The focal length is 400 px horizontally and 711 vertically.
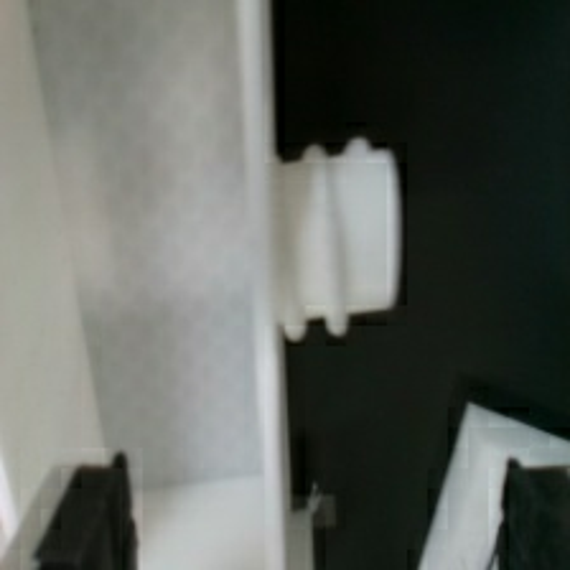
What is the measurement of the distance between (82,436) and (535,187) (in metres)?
0.14

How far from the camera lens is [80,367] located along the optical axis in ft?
0.39

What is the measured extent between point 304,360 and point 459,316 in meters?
0.05

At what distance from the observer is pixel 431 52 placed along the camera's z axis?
0.11 metres

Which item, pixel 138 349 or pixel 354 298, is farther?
pixel 138 349

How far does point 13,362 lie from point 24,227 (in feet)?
0.06

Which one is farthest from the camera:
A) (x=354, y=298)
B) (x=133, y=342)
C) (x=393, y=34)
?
(x=133, y=342)

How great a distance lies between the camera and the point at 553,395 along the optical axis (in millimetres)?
136

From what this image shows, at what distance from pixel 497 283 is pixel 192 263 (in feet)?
0.31

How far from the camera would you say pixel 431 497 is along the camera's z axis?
14.5cm

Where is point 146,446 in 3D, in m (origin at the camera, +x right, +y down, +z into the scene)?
(-0.048, 0.032, 0.137)

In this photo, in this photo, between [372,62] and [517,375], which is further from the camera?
[517,375]

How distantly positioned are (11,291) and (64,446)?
1.20 inches

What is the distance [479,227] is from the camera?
4.77 inches

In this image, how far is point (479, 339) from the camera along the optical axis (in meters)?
0.13

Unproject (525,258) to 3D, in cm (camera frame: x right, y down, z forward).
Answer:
(7.2, -0.4, 12.4)

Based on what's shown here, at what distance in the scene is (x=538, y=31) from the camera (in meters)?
0.11

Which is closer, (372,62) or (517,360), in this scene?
(372,62)

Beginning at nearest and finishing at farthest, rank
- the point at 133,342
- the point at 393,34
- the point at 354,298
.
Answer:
the point at 354,298 < the point at 393,34 < the point at 133,342

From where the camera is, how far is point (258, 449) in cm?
13.8

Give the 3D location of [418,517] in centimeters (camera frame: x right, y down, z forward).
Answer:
(4.7, 4.9, 14.7)

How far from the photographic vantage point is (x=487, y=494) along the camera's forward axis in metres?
0.13

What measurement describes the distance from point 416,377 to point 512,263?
0.116 feet
